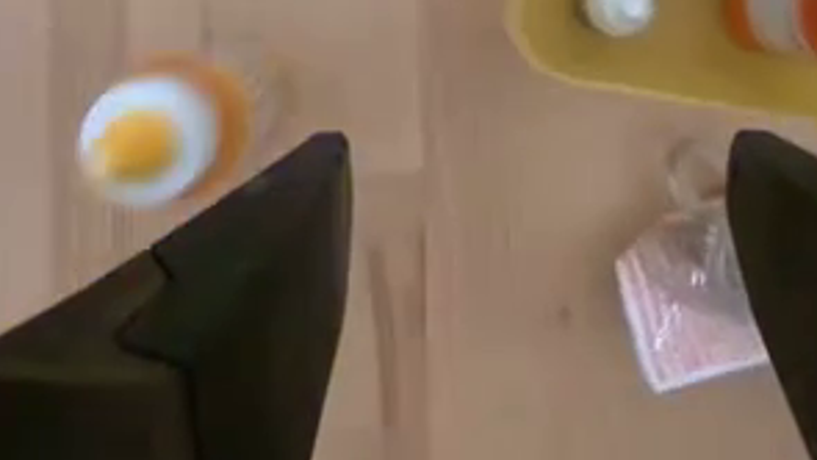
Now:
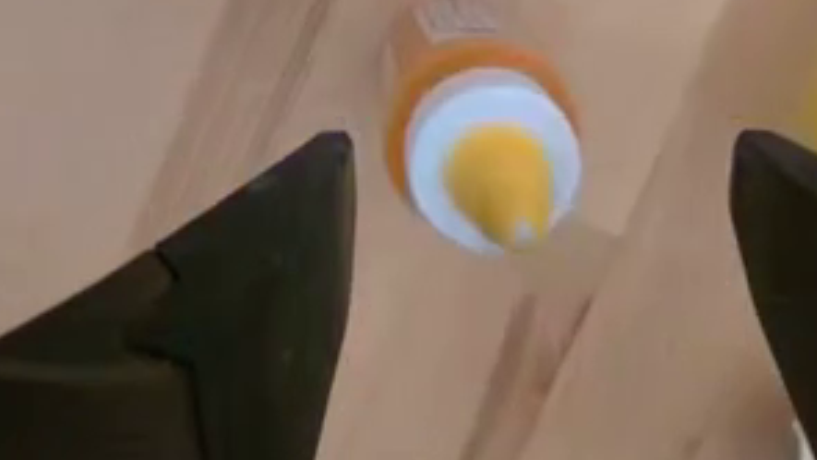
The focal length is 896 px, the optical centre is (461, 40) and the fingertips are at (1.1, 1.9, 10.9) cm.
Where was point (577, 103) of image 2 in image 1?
[333, 89]
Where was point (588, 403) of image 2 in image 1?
[465, 318]
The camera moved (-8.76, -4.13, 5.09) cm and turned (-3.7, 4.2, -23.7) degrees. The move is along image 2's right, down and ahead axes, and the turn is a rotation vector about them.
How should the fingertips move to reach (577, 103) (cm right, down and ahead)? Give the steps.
Match in image 1: (333, 89)
Lens distortion: small
Without the rotation = (333, 89) rotated by (3.7, -4.2, 23.7) degrees = (270, -37)
Disparity in x = 270 − 577 = -307 px
Pixels from centre = 270 − 461 = -191 px
Depth = (focal length × move right − pixels from centre × move ahead) ÷ disparity = (896 × (-8.76) − (-191) × 5.09) ÷ (-307) = (-7848.96 − (-972.19)) ÷ (-307) = -6876.77 ÷ (-307) = 22.4 cm
Right of the camera = (x − centre x) × depth ÷ focal length = (577 − 461) × 22.4 ÷ 896 = 2.9 cm
Down from the camera = (y − centre y) × depth ÷ focal length = (103 − 40) × 22.4 ÷ 896 = 1.6 cm
From the fingertips = (right, down, depth) − fingertips = (2.9, 1.6, 22.4) − (1.1, 1.9, 10.9) = (1.8, -0.3, 11.5) cm
If I closed now, would that point be between the fingertips? no
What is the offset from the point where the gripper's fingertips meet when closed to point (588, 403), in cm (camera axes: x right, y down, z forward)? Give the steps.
Match in image 1: (465, 318)
Lens distortion: small
Without the rotation = (465, 318) rotated by (3.7, -4.2, 23.7) degrees = (302, 224)
Disparity in x = 302 − 588 = -286 px
Pixels from centre = 302 − 461 = -159 px
Depth = (focal length × move right − pixels from centre × move ahead) ÷ disparity = (896 × (-8.76) − (-159) × 5.09) ÷ (-286) = (-7848.96 − (-809.31)) ÷ (-286) = -7039.65 ÷ (-286) = 24.6 cm
Right of the camera = (x − centre x) × depth ÷ focal length = (588 − 461) × 24.6 ÷ 896 = 3.5 cm
Down from the camera = (y − centre y) × depth ÷ focal length = (403 − 40) × 24.6 ÷ 896 = 10.0 cm
From the fingertips = (right, down, depth) − fingertips = (3.5, 10.0, 24.6) − (1.1, 1.9, 10.9) = (2.4, 8.1, 13.7) cm
If I closed now, would that point be between the fingertips? no
